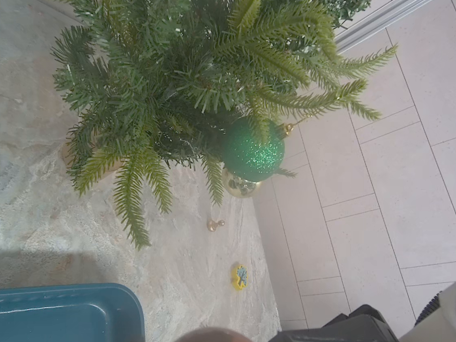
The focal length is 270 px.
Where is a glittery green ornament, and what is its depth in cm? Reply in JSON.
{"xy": [252, 159], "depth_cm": 23.6}
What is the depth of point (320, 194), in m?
0.74
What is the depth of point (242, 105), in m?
0.24
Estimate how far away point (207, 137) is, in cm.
28.1
